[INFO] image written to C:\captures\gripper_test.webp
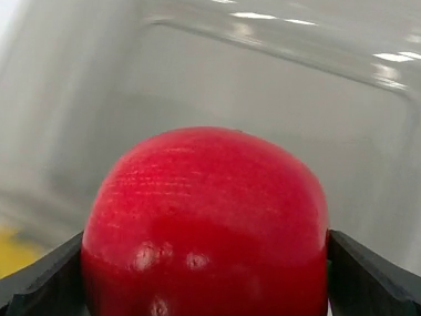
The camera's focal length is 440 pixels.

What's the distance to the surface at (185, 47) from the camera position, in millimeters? Somewhere near 452 mm.
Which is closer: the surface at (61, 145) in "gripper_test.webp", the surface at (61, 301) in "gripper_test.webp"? The surface at (61, 301) in "gripper_test.webp" is nearer the lens.
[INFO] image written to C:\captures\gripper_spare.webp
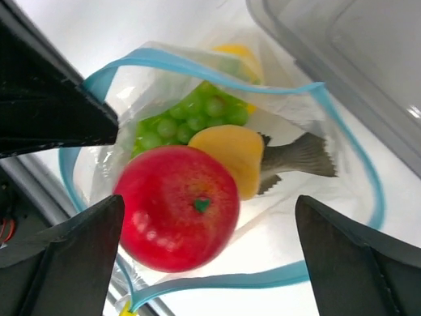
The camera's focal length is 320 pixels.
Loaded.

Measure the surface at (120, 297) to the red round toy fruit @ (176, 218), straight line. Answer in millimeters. The distance is about 302 mm.
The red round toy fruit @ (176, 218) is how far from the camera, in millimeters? Roughly 166 mm.
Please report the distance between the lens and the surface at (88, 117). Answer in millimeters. Its depth is about 143 mm.
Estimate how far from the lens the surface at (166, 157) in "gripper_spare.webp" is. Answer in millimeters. It's 181 mm away.
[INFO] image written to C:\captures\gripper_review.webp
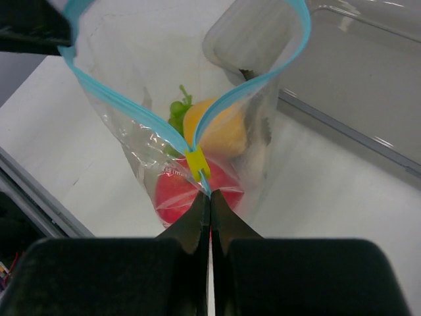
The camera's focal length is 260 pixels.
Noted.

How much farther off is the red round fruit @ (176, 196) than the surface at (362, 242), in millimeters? Estimated 158 mm.
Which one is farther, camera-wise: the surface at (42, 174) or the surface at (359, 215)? The surface at (42, 174), by depth.
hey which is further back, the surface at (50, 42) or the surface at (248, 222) The surface at (248, 222) is farther.
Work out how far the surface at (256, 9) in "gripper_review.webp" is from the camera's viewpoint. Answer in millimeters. About 415 mm.
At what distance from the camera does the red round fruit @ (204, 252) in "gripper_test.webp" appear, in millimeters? Maybe 100 mm.
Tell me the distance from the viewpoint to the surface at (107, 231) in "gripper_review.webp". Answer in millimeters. 399 mm.
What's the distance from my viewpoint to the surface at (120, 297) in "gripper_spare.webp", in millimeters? It's 409 mm away.
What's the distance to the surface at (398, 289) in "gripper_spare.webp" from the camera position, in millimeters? The camera is 68 mm from the surface at (398, 289) in "gripper_spare.webp".
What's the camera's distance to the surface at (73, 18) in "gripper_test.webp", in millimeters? About 457 mm from the camera.
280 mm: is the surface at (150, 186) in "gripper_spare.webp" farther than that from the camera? no
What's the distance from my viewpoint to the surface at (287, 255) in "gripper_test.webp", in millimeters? Approximately 104 mm.
